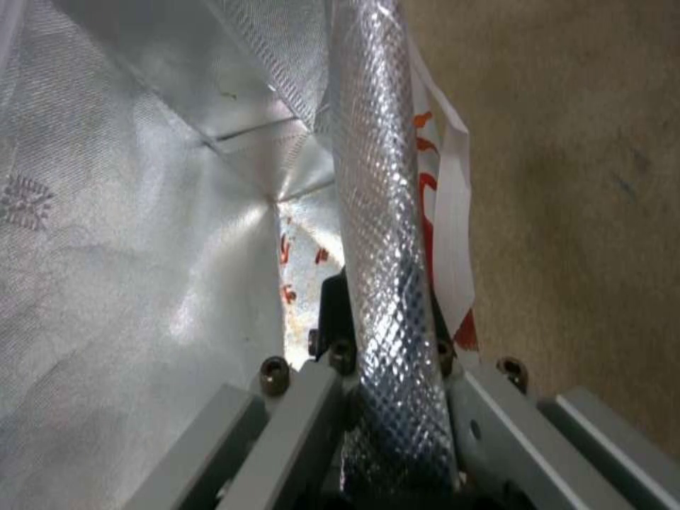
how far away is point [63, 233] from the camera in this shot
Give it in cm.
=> 20 cm
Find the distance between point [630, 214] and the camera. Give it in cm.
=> 57 cm
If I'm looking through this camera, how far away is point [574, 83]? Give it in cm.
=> 68 cm
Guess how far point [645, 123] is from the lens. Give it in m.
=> 0.62 m
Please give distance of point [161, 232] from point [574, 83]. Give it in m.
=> 0.77 m
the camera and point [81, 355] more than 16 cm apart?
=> yes
